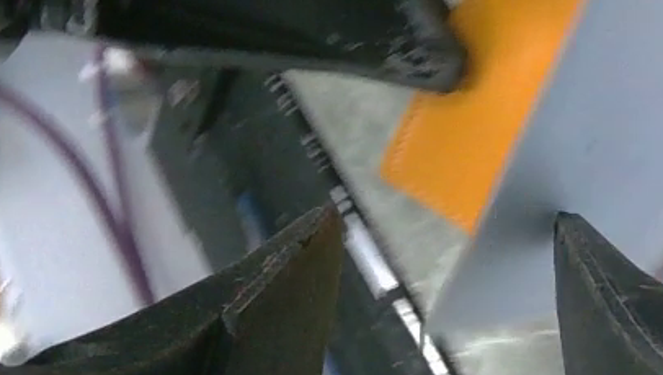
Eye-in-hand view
The camera is separated from the spot at pixel column 296, row 111 by 0.306 m.
The spot at pixel column 417, row 44 lies at roughly 0.159 m from the camera.
Between the spot at pixel column 286, row 209 and the spot at pixel column 87, row 90, the one that lies farther from the camera is the spot at pixel column 87, row 90.
Checking the spot at pixel column 160, row 15 against the spot at pixel column 200, row 294, the one with less depth is the spot at pixel column 200, row 294.
From the lens, the spot at pixel column 508, row 331 is about 0.221 m away.
